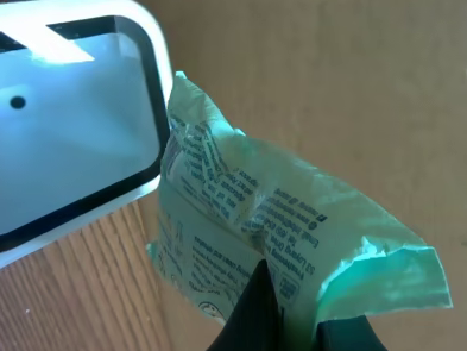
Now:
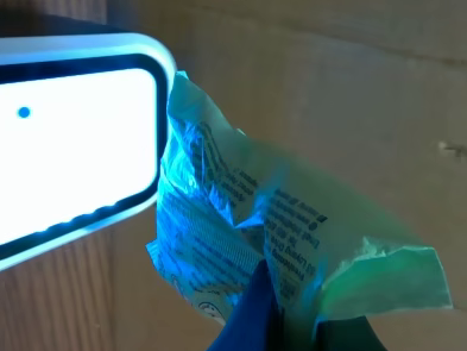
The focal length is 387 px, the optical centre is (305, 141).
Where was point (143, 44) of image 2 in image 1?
[117, 4]
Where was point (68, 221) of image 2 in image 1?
[74, 204]
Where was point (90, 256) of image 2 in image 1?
[127, 249]
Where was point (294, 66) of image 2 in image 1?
[293, 15]
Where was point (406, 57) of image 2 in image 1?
out of view
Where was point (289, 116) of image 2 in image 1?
[298, 71]
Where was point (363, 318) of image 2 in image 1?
on the gripper
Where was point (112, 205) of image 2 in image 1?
[118, 184]
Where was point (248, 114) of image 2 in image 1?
[256, 78]
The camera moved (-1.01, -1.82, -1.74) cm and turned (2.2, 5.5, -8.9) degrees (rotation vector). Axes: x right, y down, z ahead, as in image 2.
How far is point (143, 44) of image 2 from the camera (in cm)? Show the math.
In image 1: (117, 4)
Lens distortion: small
Without the rotation = (117, 4) rotated by (-2.2, -5.5, 8.9) degrees = (96, -17)
Shift in y = -17 − 44 = -61 px
Pixels from centre = -17 − 141 = -158 px
Depth = (focal length × move down − pixels from centre × move ahead) ÷ shift = (387 × (-1.82) − (-158) × (-1.74)) ÷ (-61) = (-704.34 − 274.92) ÷ (-61) = -979.26 ÷ (-61) = 16.1 cm
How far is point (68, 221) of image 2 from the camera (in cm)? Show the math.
In image 1: (74, 204)
Lens distortion: small
Without the rotation = (74, 204) rotated by (-2.2, -5.5, 8.9) degrees = (10, 182)
Shift in x = 10 − 68 = -58 px
Pixels from centre = 10 − 305 = -295 px
Depth = (focal length × move right − pixels from centre × move ahead) ÷ shift = (387 × (-1.01) − (-295) × (-1.74)) ÷ (-58) = (-390.87 − 513.3) ÷ (-58) = -904.17 ÷ (-58) = 15.6 cm
